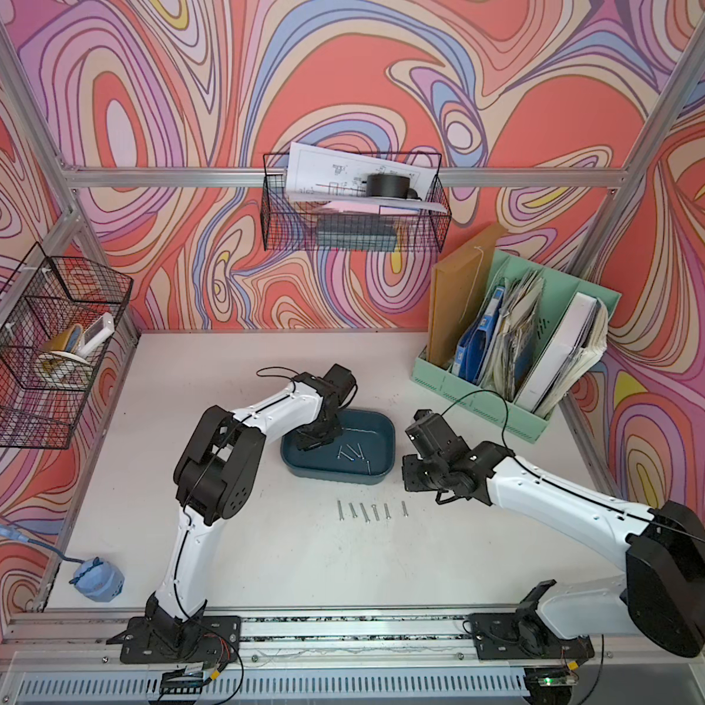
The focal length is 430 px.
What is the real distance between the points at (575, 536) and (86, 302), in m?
1.060
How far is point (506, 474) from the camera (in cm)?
57.5
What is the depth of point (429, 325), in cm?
97.9
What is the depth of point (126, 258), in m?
1.067
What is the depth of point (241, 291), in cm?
117.1
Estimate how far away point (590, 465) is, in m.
0.992
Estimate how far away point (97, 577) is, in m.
0.739
